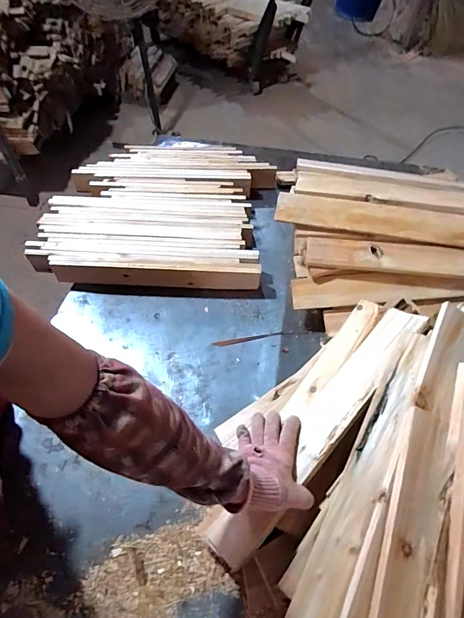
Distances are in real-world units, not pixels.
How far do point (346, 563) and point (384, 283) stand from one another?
52.9 centimetres

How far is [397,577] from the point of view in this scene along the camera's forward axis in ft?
1.491

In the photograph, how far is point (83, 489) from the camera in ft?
2.058

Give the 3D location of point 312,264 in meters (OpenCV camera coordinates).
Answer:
(0.173, -0.095, 0.787)

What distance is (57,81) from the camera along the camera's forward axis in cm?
186.0

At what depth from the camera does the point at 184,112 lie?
2.470m

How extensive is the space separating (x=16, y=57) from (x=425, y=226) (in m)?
1.898

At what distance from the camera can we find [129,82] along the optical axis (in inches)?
97.65

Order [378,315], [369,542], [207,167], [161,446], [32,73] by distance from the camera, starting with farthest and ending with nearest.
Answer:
[32,73]
[207,167]
[378,315]
[369,542]
[161,446]

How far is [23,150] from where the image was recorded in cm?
176.0

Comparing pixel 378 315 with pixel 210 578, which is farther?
pixel 378 315

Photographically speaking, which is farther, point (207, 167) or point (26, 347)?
point (207, 167)

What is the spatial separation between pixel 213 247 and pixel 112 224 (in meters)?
0.266

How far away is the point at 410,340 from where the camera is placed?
1.953ft

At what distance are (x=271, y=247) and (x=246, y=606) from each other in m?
0.783

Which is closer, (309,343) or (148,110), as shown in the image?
(309,343)

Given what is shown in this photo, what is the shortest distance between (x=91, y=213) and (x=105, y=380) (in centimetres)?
71.9

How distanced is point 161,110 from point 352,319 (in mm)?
2406

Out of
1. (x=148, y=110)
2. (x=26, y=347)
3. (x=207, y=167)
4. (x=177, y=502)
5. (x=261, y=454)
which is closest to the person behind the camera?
(x=26, y=347)

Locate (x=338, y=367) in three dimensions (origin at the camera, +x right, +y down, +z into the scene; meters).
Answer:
(0.189, 0.104, 0.651)

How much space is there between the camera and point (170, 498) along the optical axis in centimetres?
62.3

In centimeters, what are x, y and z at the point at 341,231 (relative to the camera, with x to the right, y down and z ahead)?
(24.1, -17.1, 80.7)

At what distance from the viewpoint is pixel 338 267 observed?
2.555 ft
